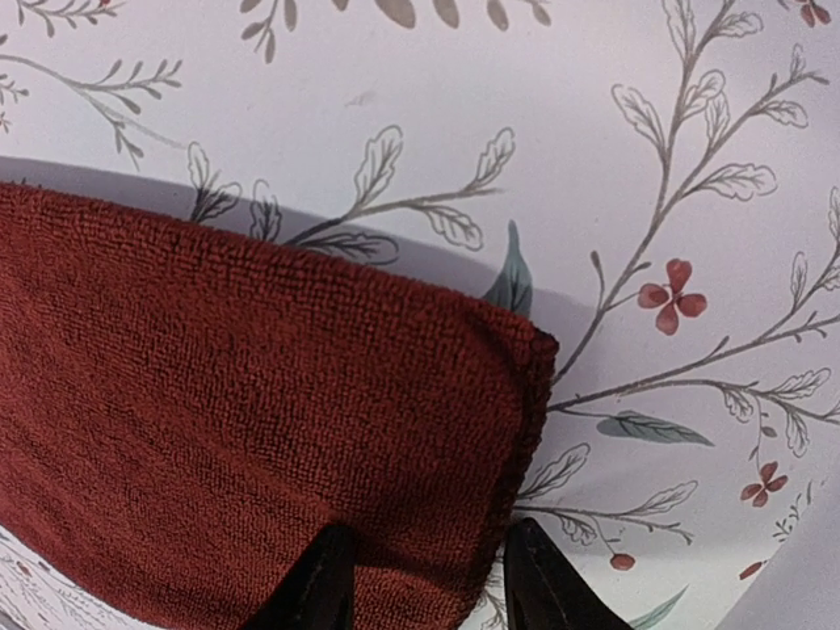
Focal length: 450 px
Euclidean distance, fingertips → the towel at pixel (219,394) (cm)? A rough figure will do. Format: JSON
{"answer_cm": 6}
